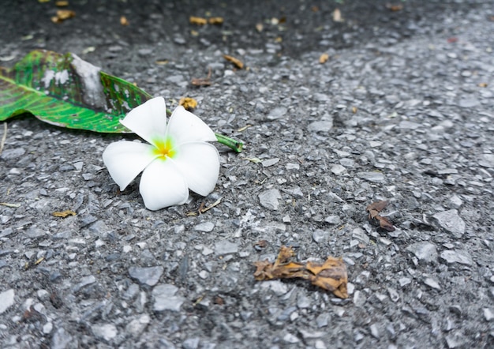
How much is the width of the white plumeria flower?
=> 0.065 m
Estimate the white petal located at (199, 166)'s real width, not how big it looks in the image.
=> 0.023 m
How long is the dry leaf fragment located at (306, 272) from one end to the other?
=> 0.051 m
